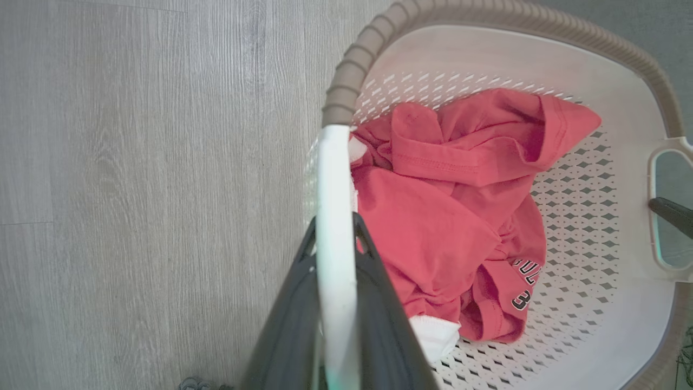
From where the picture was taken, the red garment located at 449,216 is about 0.187 m away.
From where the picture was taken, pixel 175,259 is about 0.387 m away.
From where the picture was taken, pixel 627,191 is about 0.207 m away.
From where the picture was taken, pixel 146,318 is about 0.376 m away.
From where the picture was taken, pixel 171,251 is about 0.385 m away.
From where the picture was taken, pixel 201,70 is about 0.398 m away.
